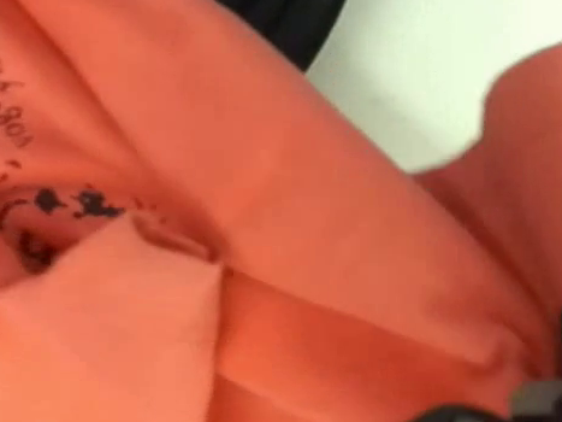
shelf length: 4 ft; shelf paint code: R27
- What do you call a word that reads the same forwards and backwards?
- A palindrome
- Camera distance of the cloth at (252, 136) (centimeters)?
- roughly 21.2 cm
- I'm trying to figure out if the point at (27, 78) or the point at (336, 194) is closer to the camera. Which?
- the point at (336, 194)
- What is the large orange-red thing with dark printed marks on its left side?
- It is a piece of fabric, possibly a garment or a bag.
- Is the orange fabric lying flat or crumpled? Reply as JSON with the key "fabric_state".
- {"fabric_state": "crumpled"}
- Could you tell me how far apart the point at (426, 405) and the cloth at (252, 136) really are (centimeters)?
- roughly 7.4 cm
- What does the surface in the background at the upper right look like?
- A plain, pale whitish surface
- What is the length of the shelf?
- The shelf is 4 ft long.
